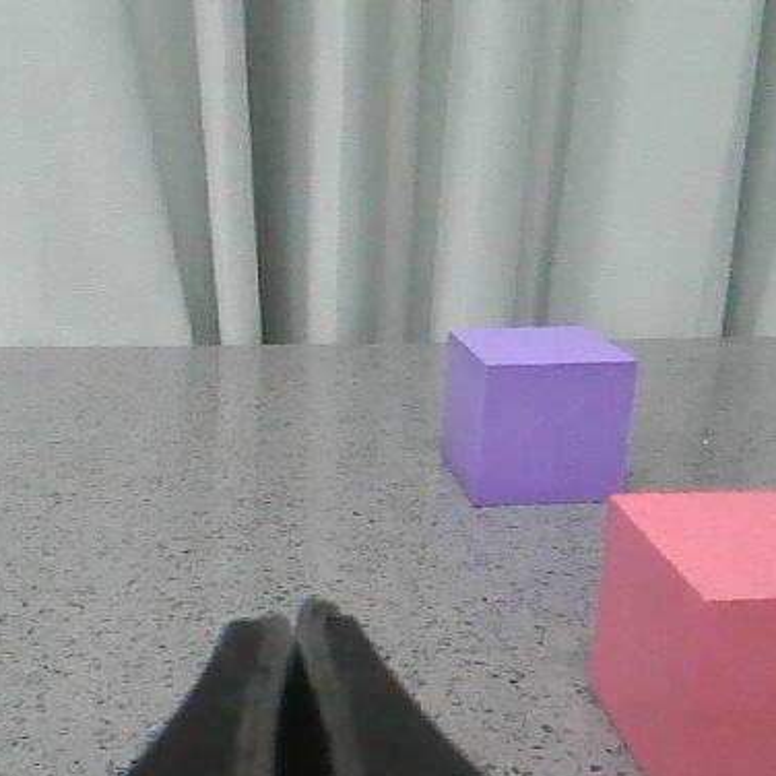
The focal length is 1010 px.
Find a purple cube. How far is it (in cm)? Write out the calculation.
Location: (541, 397)
Edges: (444, 415), (630, 415)
Size in pixels = 630 - 444 = 186 px
True size ~ 7.9 cm
Depth = focal length * true size / size in pixels = 1010 * 7.9 / 186 = 42.9 cm
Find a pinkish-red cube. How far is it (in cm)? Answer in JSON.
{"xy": [770, 669], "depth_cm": 22.5}
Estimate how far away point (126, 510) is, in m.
0.41
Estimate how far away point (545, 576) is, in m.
0.35
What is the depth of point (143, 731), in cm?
27.0
